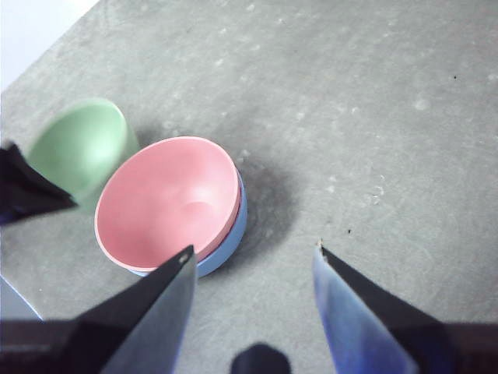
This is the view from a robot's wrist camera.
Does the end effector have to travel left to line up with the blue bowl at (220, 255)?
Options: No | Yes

Yes

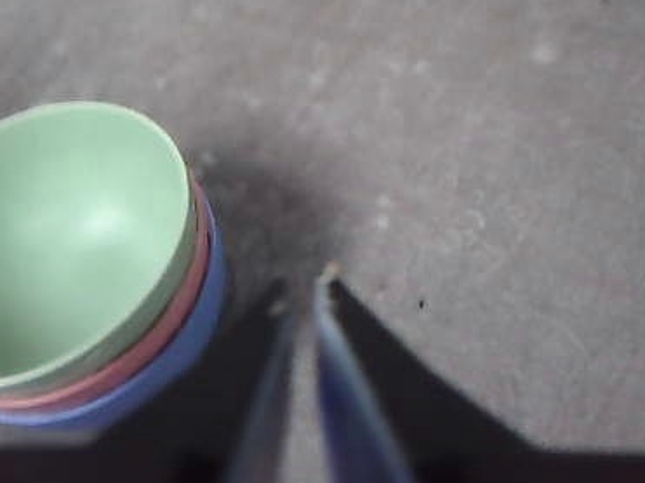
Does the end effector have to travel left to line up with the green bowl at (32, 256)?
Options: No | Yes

Yes

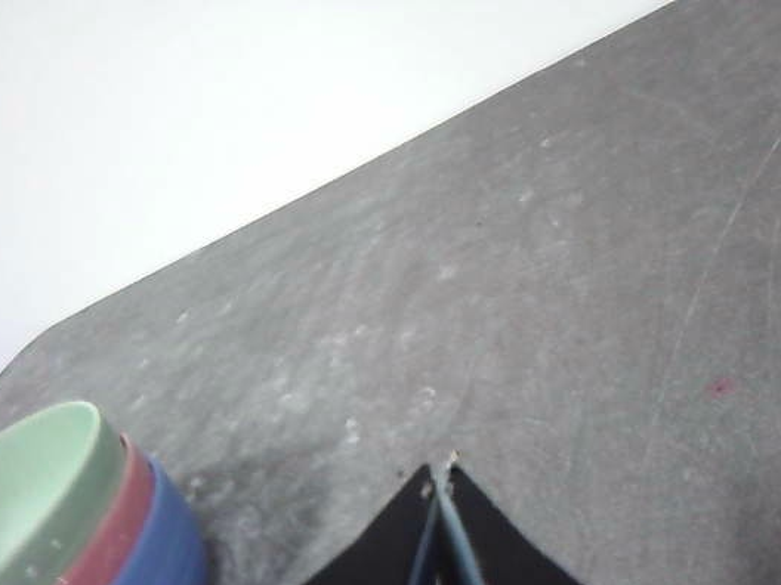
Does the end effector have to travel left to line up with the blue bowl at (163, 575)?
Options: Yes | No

Yes

